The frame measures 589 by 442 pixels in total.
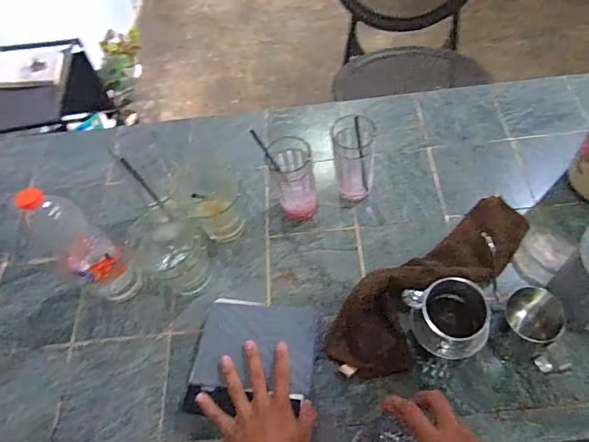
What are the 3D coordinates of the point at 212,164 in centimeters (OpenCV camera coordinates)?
(-14.6, -10.1, 79.9)

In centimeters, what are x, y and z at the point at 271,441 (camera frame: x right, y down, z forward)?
(-2.6, 25.4, 50.9)

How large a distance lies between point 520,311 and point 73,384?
0.64 metres

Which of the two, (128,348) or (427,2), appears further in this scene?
(427,2)

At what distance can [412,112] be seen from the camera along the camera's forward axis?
837 mm

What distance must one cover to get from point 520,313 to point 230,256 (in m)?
0.44

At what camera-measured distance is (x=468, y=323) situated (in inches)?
21.13

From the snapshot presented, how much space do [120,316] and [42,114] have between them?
102.7cm

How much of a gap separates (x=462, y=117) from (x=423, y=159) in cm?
13.5

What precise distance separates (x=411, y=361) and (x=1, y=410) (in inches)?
23.01

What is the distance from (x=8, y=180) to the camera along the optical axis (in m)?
0.88

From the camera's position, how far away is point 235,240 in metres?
0.74

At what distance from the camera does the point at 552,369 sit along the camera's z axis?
0.56 metres

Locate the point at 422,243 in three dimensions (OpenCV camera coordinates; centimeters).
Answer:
(20.5, 3.5, 68.8)

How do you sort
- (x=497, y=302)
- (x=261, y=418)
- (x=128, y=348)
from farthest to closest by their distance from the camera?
(x=128, y=348) > (x=497, y=302) > (x=261, y=418)

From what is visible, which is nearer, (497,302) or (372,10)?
(497,302)

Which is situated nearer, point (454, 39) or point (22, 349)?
point (22, 349)

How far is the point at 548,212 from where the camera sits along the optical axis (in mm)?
682

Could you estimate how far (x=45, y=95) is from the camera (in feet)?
4.83

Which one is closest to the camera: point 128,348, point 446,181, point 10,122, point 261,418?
point 261,418

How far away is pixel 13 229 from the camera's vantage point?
0.82m

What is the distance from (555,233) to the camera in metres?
0.67

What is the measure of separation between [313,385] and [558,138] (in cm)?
60.1
